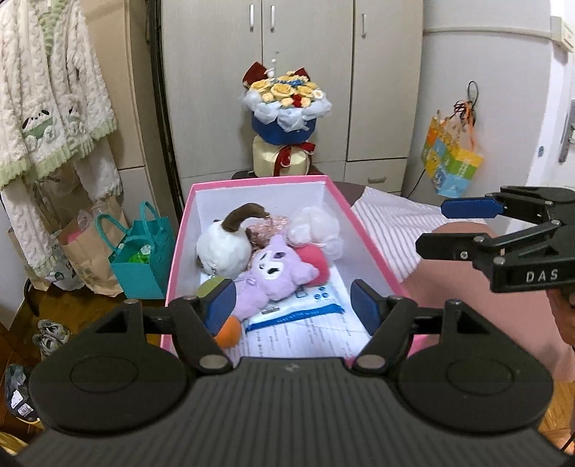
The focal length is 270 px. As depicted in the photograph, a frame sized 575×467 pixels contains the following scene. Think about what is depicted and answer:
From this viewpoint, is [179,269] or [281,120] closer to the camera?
[179,269]

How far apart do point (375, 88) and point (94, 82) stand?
1089 mm

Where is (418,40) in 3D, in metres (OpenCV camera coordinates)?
(0.555, -0.787, 0.866)

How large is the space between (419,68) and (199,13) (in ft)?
3.030

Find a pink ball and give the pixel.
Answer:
(316, 262)

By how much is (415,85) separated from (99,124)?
1.300 metres

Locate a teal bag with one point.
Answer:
(143, 255)

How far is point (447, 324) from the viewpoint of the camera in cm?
7.1

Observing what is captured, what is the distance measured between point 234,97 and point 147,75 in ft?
1.525

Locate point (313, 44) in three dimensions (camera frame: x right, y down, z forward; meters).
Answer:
(0.085, -0.651, 0.824)

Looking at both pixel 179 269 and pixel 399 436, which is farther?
pixel 179 269

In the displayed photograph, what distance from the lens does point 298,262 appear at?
0.297 meters

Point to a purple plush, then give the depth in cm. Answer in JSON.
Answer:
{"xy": [276, 271], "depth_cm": 28.9}

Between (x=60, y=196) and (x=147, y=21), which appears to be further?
(x=60, y=196)

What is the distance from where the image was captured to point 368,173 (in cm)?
120.3

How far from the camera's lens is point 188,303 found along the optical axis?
3.65 inches

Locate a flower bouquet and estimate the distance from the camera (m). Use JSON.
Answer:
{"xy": [285, 119], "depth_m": 0.692}

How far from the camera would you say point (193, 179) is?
101.5 centimetres

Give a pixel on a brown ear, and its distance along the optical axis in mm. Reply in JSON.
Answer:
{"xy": [239, 218], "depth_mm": 299}

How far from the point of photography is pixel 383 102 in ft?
3.326

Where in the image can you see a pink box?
[187, 230]

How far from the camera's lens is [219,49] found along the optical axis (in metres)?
0.764

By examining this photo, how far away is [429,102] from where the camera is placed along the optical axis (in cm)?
99.2
